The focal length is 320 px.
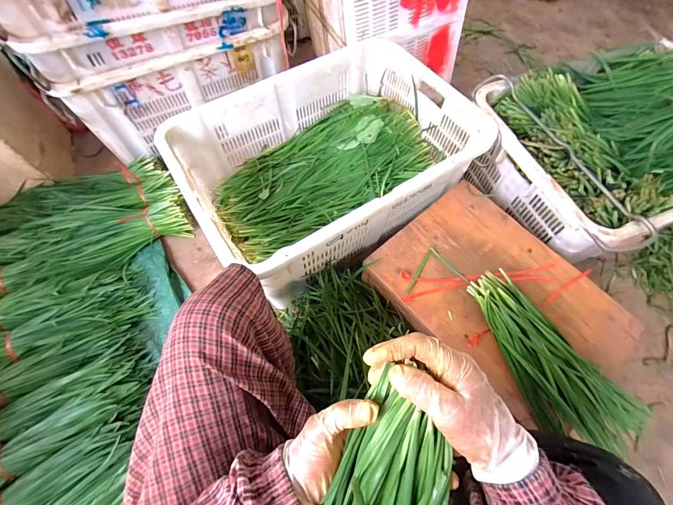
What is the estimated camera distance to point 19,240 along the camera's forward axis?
0.854 m

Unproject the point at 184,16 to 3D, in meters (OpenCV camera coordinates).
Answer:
(-0.366, -0.570, 0.763)

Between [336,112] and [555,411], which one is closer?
[555,411]

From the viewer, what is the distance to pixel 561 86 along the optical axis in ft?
2.372

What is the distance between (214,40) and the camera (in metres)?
0.832

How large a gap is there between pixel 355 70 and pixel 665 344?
3.633 feet

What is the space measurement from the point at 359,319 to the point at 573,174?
1.820 feet

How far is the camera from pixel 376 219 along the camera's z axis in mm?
709

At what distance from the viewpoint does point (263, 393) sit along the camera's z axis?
15.25 inches

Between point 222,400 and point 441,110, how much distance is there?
2.614 feet

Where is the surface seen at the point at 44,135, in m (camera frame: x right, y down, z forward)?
(-0.915, -0.367, 0.989)

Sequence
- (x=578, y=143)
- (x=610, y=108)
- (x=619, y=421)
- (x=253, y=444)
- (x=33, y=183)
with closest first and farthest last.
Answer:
(x=253, y=444) < (x=619, y=421) < (x=578, y=143) < (x=610, y=108) < (x=33, y=183)

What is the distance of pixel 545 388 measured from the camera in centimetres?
51.6

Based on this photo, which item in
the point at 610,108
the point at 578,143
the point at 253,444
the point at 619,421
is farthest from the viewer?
the point at 610,108

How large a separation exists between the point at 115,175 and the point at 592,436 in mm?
1297

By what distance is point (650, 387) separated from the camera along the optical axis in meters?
0.791

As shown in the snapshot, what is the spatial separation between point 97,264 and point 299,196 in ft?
1.936

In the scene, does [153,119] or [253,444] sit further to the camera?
[153,119]

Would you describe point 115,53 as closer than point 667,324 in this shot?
Yes

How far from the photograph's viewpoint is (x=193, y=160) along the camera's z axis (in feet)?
2.629

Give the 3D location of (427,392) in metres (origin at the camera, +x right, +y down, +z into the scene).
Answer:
(0.074, 0.114, 0.256)

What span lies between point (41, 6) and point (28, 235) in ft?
1.827

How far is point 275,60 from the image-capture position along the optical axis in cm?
95.6
